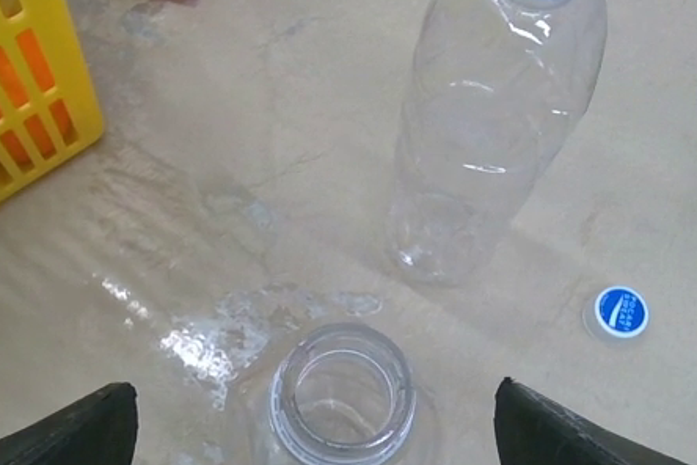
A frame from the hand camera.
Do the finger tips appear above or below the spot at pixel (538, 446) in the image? The finger tips appear above the spot at pixel (538, 446) in the image.
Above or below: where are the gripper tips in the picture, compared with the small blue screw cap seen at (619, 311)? The gripper tips appear below the small blue screw cap seen at (619, 311) in the picture.
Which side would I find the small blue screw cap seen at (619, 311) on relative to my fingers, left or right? The side of the gripper that the small blue screw cap seen at (619, 311) is on is the right.
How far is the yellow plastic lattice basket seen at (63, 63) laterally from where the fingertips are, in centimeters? Lining my fingers up with the yellow plastic lattice basket seen at (63, 63) takes a sideways move of 12.0 cm left.
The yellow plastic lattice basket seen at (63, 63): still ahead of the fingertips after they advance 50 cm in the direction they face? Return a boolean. False
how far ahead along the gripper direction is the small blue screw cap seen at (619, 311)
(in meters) The remaining forward travel before the fingers are even with the small blue screw cap seen at (619, 311) is 0.133 m.
